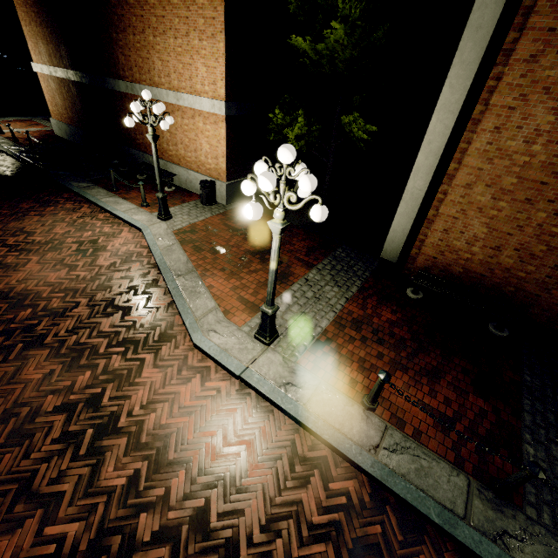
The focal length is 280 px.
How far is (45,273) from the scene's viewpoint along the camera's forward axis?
6934 millimetres

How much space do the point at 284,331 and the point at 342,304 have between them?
5.85ft

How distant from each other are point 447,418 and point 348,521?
8.05ft

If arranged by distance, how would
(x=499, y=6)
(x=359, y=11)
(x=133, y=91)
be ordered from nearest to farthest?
(x=499, y=6)
(x=359, y=11)
(x=133, y=91)

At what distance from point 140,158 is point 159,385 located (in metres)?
12.0

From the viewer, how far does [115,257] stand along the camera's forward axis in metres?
7.76

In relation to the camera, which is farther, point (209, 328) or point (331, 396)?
point (209, 328)

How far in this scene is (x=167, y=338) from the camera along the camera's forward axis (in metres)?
5.71

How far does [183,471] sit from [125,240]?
691cm

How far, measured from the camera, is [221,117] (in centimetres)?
948

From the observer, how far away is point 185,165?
11.6 metres

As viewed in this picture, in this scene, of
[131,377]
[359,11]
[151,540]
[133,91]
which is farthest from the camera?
[133,91]

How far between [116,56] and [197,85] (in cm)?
473

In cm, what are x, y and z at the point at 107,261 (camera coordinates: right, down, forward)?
(-464, -46, 756)

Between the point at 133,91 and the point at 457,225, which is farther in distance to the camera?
the point at 133,91

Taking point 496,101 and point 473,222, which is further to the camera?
point 473,222

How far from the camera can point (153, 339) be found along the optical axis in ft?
18.5

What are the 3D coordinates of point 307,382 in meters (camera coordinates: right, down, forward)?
(0.51, 1.87, 5.06)

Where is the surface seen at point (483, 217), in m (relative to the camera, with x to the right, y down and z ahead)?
(4.76, -1.43, 6.50)

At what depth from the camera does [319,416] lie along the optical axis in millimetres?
4578

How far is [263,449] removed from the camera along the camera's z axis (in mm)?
4227

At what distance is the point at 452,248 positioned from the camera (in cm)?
716

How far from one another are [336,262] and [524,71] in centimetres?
548
